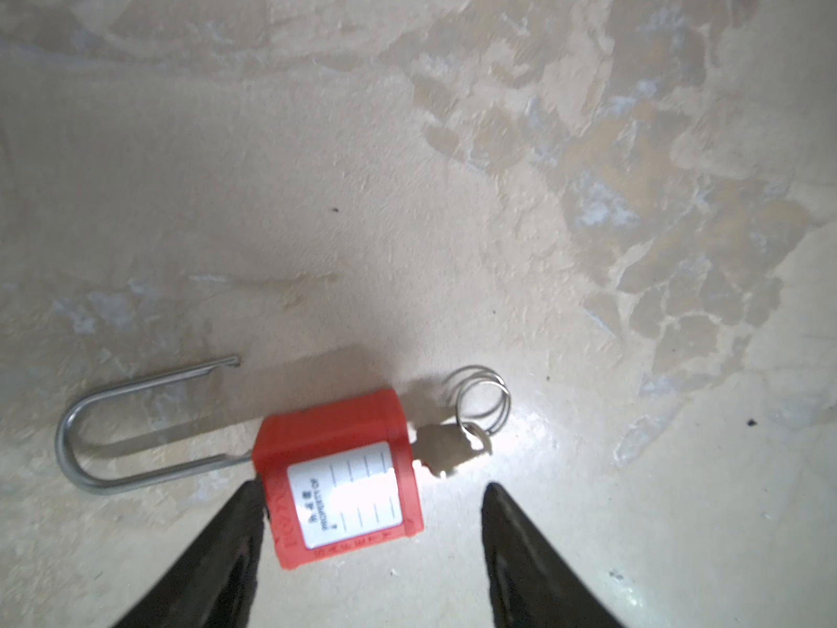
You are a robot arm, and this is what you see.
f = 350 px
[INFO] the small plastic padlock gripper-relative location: Left by 1.1 cm, up by 0.8 cm, forward by 0.9 cm.
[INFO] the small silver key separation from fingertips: 4.4 cm.
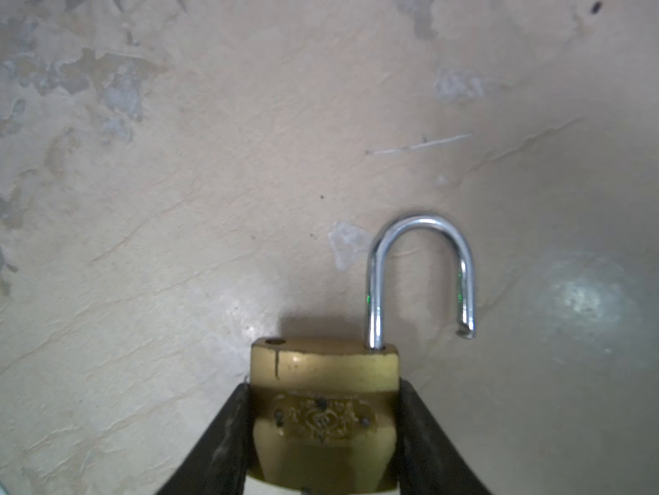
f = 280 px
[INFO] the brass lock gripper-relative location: Right by 0.1 cm, up by 1.6 cm, back by 0.6 cm.
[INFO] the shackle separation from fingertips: 6.8 cm.
